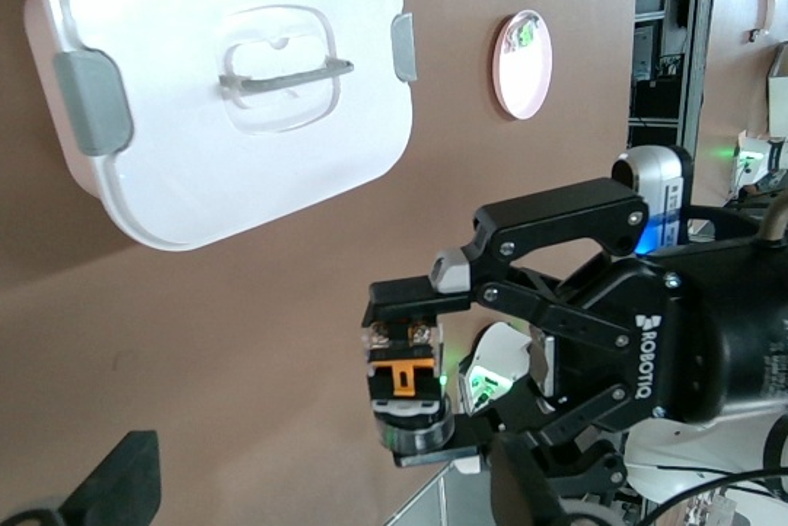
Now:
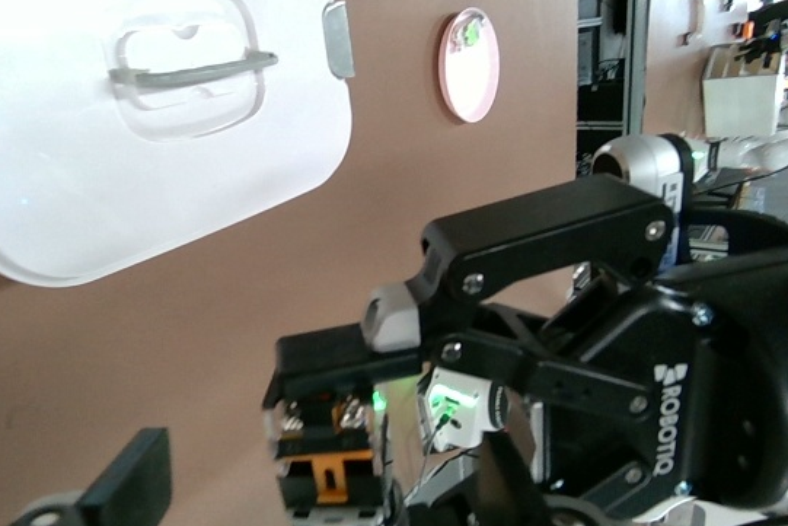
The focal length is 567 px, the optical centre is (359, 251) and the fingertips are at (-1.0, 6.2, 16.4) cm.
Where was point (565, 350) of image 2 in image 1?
[572, 300]
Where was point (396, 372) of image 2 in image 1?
[453, 306]
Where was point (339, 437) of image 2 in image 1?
[412, 348]
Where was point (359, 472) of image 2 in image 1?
[423, 375]
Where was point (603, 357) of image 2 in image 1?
[599, 306]
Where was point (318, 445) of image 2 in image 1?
[397, 354]
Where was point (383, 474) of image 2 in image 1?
[439, 377]
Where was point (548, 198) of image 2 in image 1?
[564, 193]
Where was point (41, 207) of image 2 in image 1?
[165, 186]
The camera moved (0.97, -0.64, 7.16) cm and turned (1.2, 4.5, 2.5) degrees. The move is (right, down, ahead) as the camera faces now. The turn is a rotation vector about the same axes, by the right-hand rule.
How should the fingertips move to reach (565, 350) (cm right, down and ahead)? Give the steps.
Match in image 1: (572, 300)
Lens distortion: small
Corrected for the turn = (572, 300) rotated by (-1.2, -4.5, -2.5) degrees = (525, 302)
Shift in y = 302 - 350 = -48 px
Pixels from centre = 302 - 251 = 51 px
Depth = (focal length * move down - pixels from centre * move ahead) / shift = (567 * (-0.64) - 51 * 7.16) / (-48) = (-362.88 - 365.16) / (-48) = -728.04 / (-48) = 15.2 cm
Right of the camera = (x - centre x) * depth / focal length = (565 - 359) * 15.2 / 567 = 5.5 cm
Down from the camera = (y - centre y) * depth / focal length = (350 - 251) * 15.2 / 567 = 2.7 cm
Offset = (right, down, depth) - fingertips = (5.5, 2.7, 15.2) - (-1.0, 6.2, 16.4) = (6.5, -3.5, -1.2) cm
Between the fingers? no
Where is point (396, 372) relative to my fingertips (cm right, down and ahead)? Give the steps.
Match in image 1: (453, 306)
Lens distortion: small
Corrected for the turn = (453, 306) rotated by (-1.2, -4.5, -2.5) degrees = (410, 314)
Shift in y = 314 - 372 = -58 px
Pixels from centre = 314 - 251 = 63 px
Depth = (focal length * move down - pixels from centre * move ahead) / shift = (567 * (-0.64) - 63 * 7.16) / (-58) = (-362.88 - 451.08) / (-58) = -813.96 / (-58) = 14.0 cm
Right of the camera = (x - centre x) * depth / focal length = (396 - 359) * 14.0 / 567 = 0.9 cm
Down from the camera = (y - centre y) * depth / focal length = (372 - 251) * 14.0 / 567 = 3.0 cm
Offset = (right, down, depth) - fingertips = (0.9, 3.0, 14.0) - (-1.0, 6.2, 16.4) = (1.9, -3.2, -2.4) cm
Between the fingers? no
